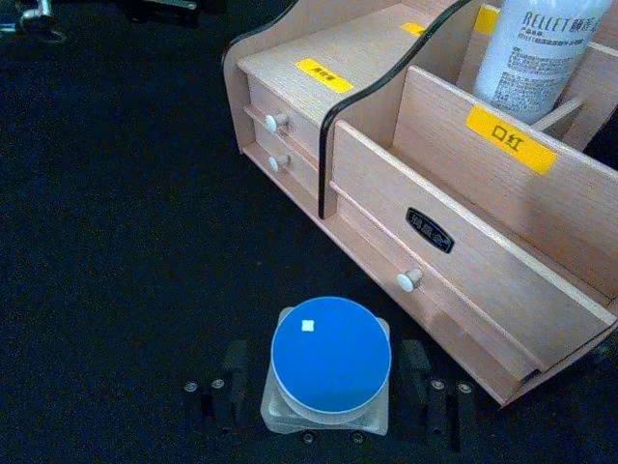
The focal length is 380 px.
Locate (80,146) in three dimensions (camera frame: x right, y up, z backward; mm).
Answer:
(-209, 79, -349)

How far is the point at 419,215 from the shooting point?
196 mm

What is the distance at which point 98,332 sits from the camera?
236mm

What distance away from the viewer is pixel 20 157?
34.0 centimetres

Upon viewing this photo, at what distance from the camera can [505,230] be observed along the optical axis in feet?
0.73

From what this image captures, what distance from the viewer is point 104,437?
20.0 cm

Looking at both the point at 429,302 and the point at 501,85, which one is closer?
the point at 501,85

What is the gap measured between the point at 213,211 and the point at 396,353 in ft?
0.55

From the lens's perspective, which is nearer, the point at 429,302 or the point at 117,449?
the point at 117,449

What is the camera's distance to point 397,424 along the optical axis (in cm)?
20.4

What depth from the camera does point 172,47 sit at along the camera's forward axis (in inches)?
18.38

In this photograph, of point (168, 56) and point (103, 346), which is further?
point (168, 56)

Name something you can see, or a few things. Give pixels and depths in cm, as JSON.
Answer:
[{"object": "jar", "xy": [330, 356], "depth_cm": 16.9}]

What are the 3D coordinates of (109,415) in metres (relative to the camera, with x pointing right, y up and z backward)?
(-0.108, -0.100, -0.207)

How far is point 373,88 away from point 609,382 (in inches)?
8.47

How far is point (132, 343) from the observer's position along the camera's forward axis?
231mm

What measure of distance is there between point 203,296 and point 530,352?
18.9 centimetres

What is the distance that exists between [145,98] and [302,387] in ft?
1.17
